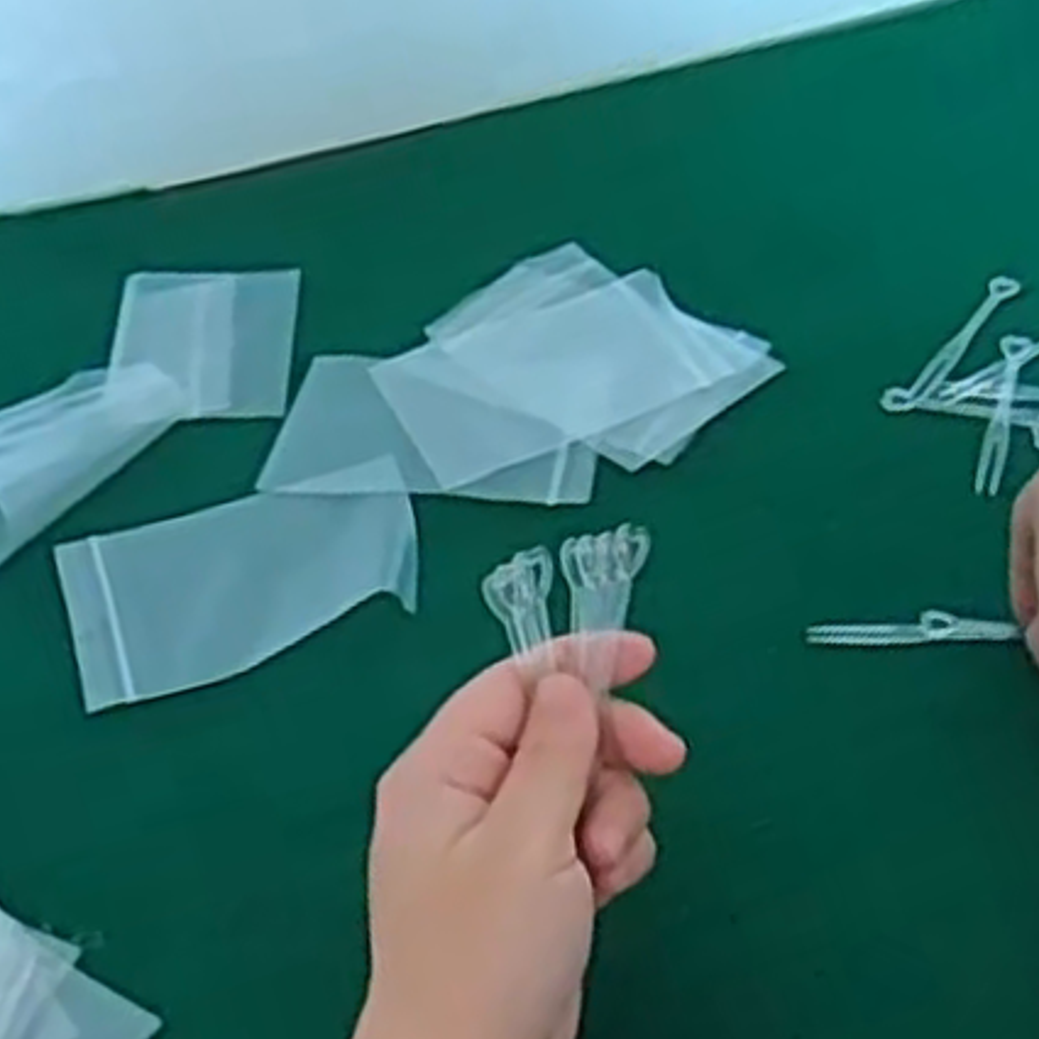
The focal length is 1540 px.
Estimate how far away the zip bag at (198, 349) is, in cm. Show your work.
Edge pixels: (111, 345), (294, 345)
Actual size ≈ 7.3 cm
Apparent size = 294 − 111 = 183 px
Depth = focal length × actual size ÷ apparent size = 1540 × 7.3 ÷ 183 = 61.4 cm
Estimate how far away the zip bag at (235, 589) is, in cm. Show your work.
Edge pixels: (68, 629), (416, 541)
Actual size ≈ 12.3 cm
Apparent size = √((416 − 68)² + (629 − 541)²) = 359 px
Depth = focal length × actual size ÷ apparent size = 1540 × 12.3 ÷ 359 = 52.8 cm
